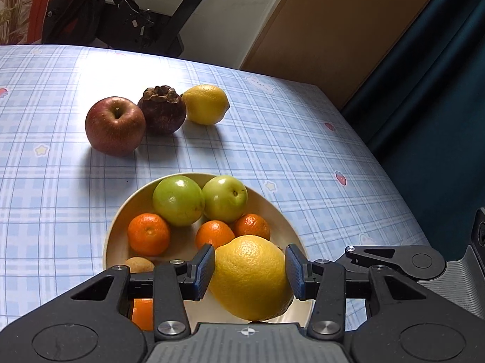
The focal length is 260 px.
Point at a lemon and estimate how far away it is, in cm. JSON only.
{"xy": [207, 104], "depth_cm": 32.0}
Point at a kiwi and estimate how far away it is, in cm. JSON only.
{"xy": [138, 264], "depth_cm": 17.8}
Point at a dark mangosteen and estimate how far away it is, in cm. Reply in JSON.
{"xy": [162, 109], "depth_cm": 27.0}
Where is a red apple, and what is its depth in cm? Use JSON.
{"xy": [115, 125], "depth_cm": 21.8}
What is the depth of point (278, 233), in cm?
28.2
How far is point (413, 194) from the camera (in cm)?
54.0
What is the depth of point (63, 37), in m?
0.803
